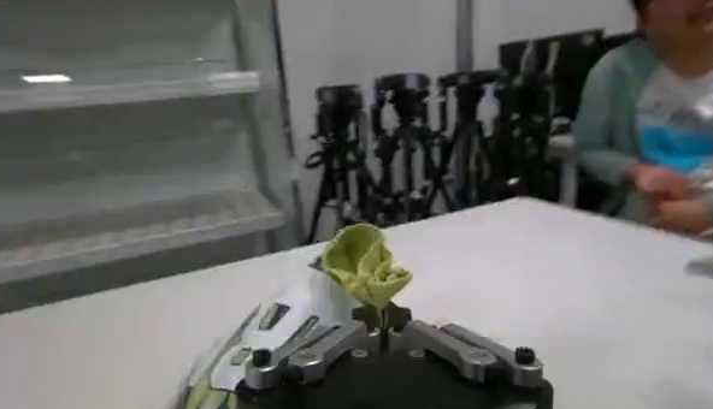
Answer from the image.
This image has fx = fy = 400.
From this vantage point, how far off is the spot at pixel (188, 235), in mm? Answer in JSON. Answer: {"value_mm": 985}
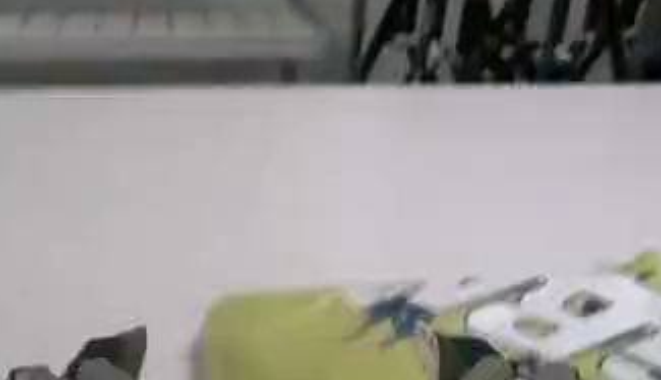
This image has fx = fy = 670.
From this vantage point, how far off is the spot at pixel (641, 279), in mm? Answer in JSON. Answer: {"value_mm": 370}
